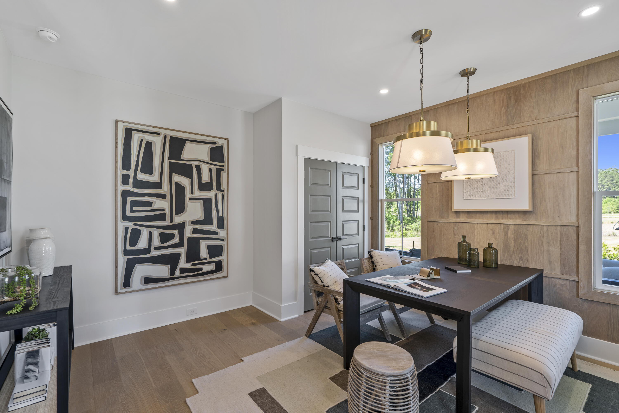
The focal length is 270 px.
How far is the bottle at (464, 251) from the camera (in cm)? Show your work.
Edges: (465, 235), (462, 264)
Physical size ≈ 32.8 cm
Size in pixels = √((465 - 462)² + (264 - 235)²) = 29 px
Depth = focal length × physical size / size in pixels = 270 × 32.8 / 29 = 305.4 cm
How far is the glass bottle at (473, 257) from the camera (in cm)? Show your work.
Edges: (473, 247), (473, 267)
Physical size ≈ 21.5 cm
Size in pixels = 267 - 247 = 20 px
Depth = focal length × physical size / size in pixels = 270 × 21.5 / 20 = 290.2 cm
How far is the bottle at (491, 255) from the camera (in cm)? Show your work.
Edges: (490, 242), (490, 267)
Physical size ≈ 26.5 cm
Size in pixels = 267 - 242 = 25 px
Depth = focal length × physical size / size in pixels = 270 × 26.5 / 25 = 286.2 cm
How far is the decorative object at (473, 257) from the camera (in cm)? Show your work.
Edges: (473, 247), (473, 267)
Physical size ≈ 21.6 cm
Size in pixels = 267 - 247 = 20 px
Depth = focal length × physical size / size in pixels = 270 × 21.6 / 20 = 291.6 cm
